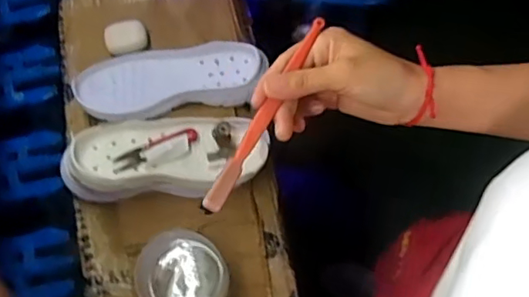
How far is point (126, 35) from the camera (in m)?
0.777
